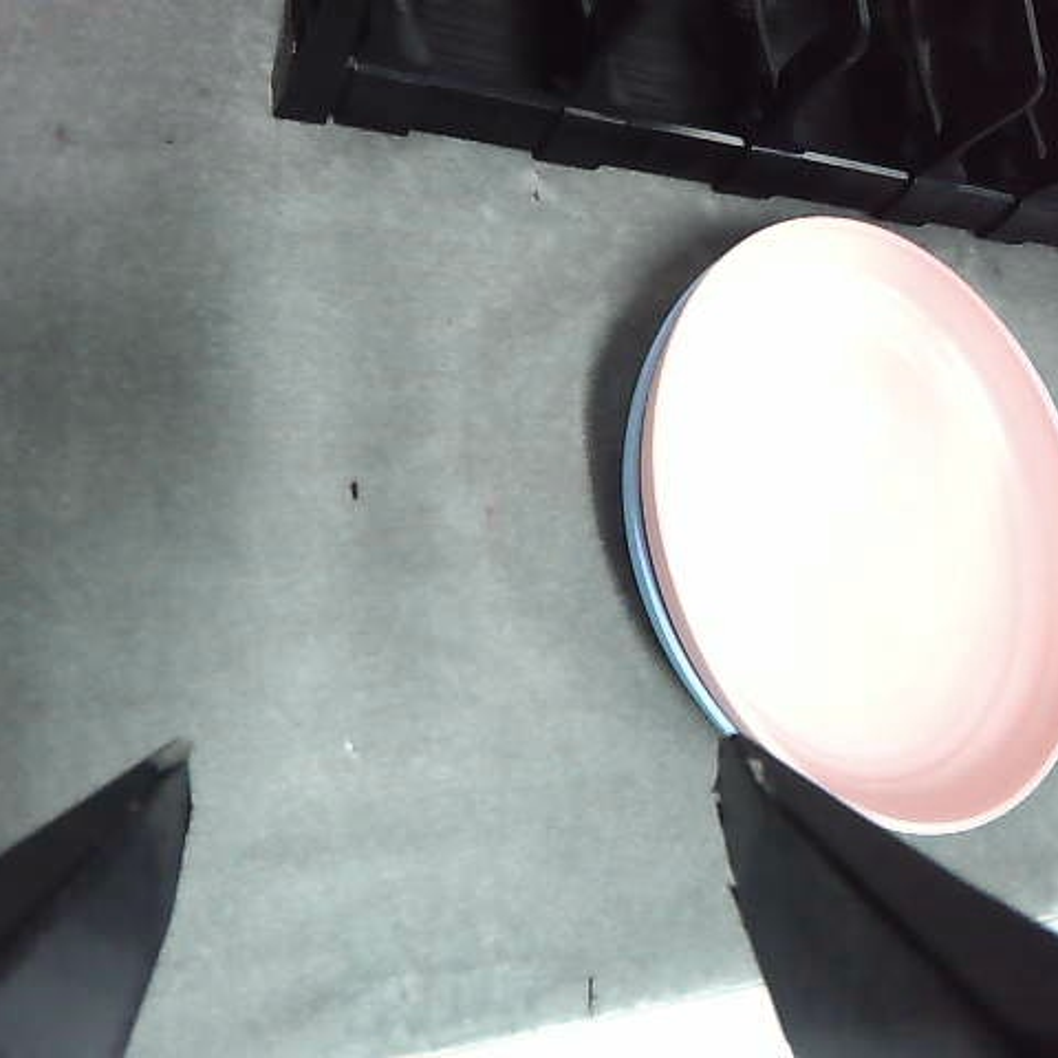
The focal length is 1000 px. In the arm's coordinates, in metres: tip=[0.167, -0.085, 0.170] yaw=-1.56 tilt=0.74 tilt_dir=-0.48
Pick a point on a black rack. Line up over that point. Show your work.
Black rack: pixel (981, 115)
Where the gripper would land: (229, 794)
Gap right in the picture ≈ 0.235 m
Gap up in the picture ≈ 0.228 m
Picture right, in the arm's axes = (cos(yaw), sin(yaw)) = (cos(-1.56), sin(-1.56)) = (0.011, -1.000)
Picture up, in the arm's axes = (-sin(yaw), cos(yaw)) = (1.000, 0.011)
Move = gap right × picture right + gap up × picture up = 0.235 × (0.011, -1.000) + 0.228 × (1.000, 0.011) = (0.231, -0.232) m
Goal = tip + move = (0.167, -0.085) + (0.231, -0.232) = (0.398, -0.317) m
Length of the move = √(0.231² + (-0.232)²) = 0.327 m
Lined up already (within 0.02 m)? 0.327 ≥ 0.02, so no
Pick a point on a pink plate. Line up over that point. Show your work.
Pink plate: pixel (869, 534)
Where the gripper would land: (229, 794)
Gap right in the picture ≈ 0.218 m
Gap up in the picture ≈ 0.090 m
Picture right, in the arm's axes = (cos(yaw), sin(yaw)) = (cos(-1.56), sin(-1.56)) = (0.011, -1.000)
Picture up, in the arm's axes = (-sin(yaw), cos(yaw)) = (1.000, 0.011)
Move = gap right × picture right + gap up × picture up = 0.218 × (0.011, -1.000) + 0.090 × (1.000, 0.011) = (0.092, -0.217) m
Goal = tip + move = (0.167, -0.085) + (0.092, -0.217) = (0.259, -0.302) m
Length of the move = √(0.092² + (-0.217)²) = 0.236 m
Lined up already (within 0.02 m)? 0.236 ≥ 0.02, so no
